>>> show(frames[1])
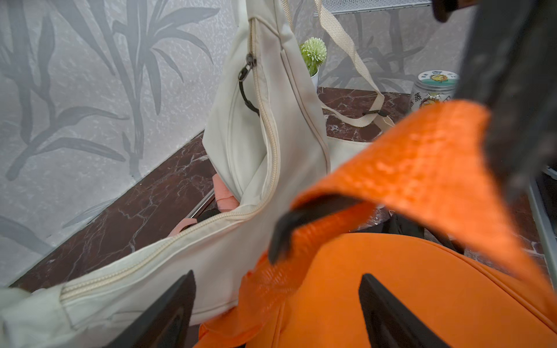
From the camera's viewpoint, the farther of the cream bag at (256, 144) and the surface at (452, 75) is the surface at (452, 75).
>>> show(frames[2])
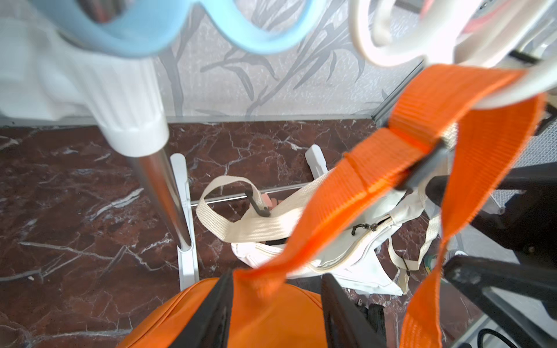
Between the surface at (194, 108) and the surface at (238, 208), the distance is 0.30 m.
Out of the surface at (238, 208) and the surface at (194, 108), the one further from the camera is the surface at (194, 108).
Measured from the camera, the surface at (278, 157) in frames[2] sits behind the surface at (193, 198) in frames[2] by 0.14 m.
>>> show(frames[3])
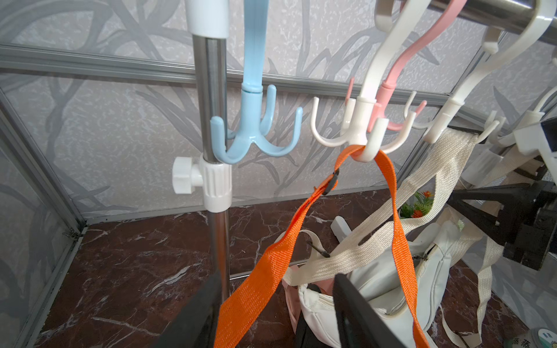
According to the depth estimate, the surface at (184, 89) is 0.44 m from the camera.
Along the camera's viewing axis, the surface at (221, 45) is 0.11 m out.
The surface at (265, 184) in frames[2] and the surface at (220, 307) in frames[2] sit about 0.46 m from each other.
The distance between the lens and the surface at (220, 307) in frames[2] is 0.07 m.
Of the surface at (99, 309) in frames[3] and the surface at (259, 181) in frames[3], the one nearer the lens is the surface at (99, 309) in frames[3].
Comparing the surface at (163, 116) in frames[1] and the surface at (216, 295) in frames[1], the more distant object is the surface at (163, 116) in frames[1].
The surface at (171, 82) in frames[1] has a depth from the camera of 0.53 m.
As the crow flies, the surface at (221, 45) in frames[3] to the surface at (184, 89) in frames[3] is 0.40 m.
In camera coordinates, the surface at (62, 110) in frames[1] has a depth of 0.37 m.
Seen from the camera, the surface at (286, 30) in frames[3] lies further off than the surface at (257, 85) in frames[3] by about 0.31 m.
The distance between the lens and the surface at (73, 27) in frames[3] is 0.33 m.
